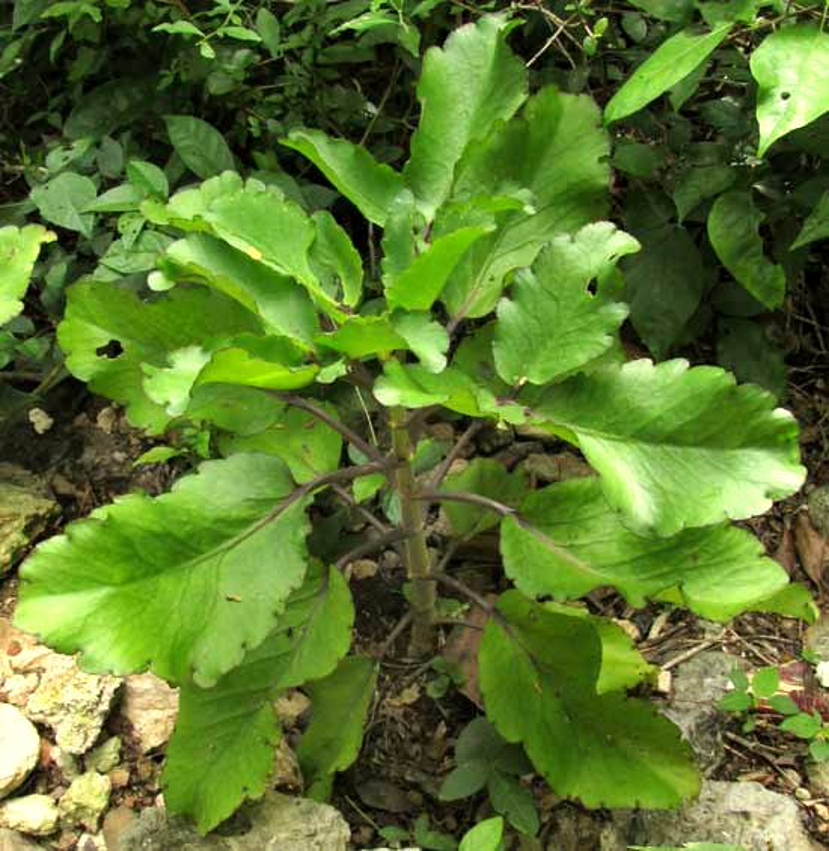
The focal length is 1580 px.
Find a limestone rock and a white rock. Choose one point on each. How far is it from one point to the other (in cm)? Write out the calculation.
Limestone rock: pixel (703, 705), depth ≈ 92.7 cm
White rock: pixel (73, 704), depth ≈ 89.1 cm
Difference across the image ≈ 36.2 cm
Depth difference = 92.7 - 89.1 = 3.6 cm
Total distance = √(difference across the image² + depth difference²) = √(36.2² + 3.6²) = 36.4 cm
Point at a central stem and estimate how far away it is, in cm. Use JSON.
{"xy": [415, 544], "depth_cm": 88.7}
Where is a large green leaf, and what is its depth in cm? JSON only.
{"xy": [174, 573], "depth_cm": 78.7}
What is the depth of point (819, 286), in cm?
107.9
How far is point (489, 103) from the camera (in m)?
0.824
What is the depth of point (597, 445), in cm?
75.7
